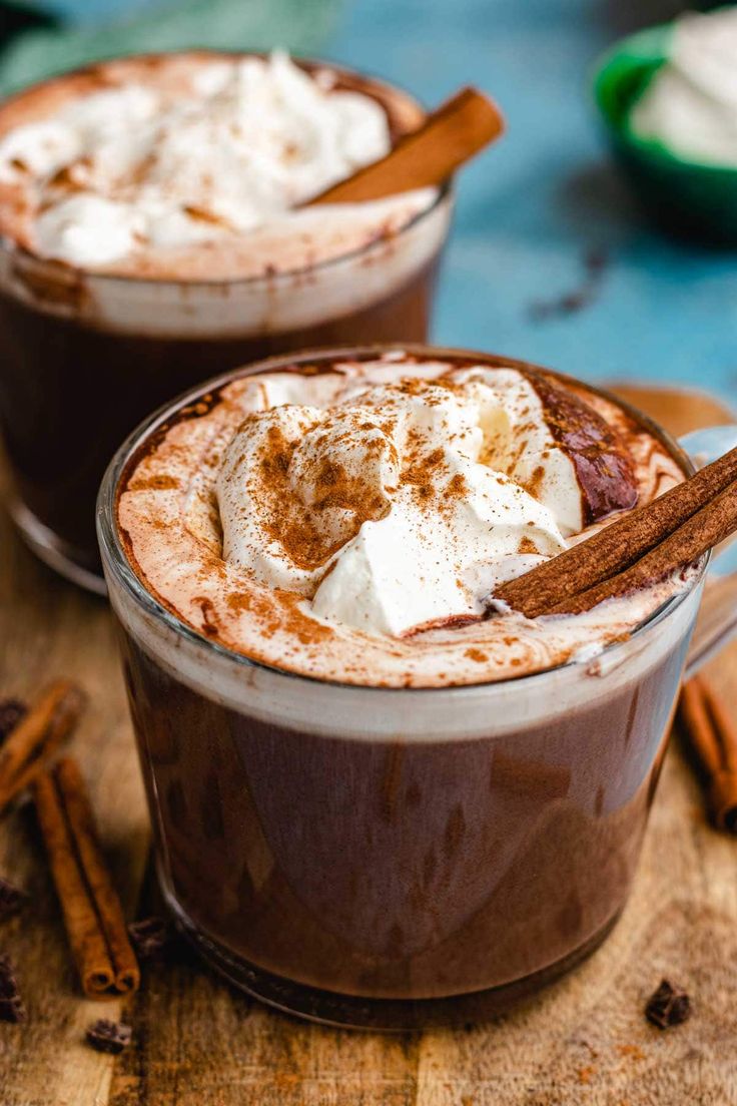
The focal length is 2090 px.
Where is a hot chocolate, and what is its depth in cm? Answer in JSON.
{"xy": [393, 676], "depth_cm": 27.4}
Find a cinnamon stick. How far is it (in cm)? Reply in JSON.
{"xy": [85, 884], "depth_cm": 34.1}
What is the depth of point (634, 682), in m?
0.289
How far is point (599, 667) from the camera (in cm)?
27.9
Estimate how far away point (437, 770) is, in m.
0.281
